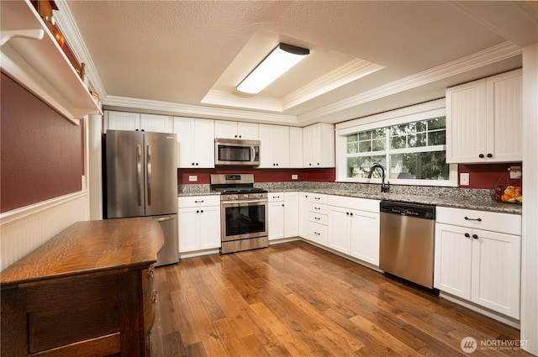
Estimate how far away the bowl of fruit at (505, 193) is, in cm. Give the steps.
Edge pixels: (491, 193), (522, 195)
Actual size: about 28.5 cm
Size in the image = sqrt((522 - 491)^2 + (195 - 193)^2) = 31 px
Focal length: about 240 px
Depth = focal length * actual size / size in the image = 240 * 28.5 / 31 = 220.6 cm
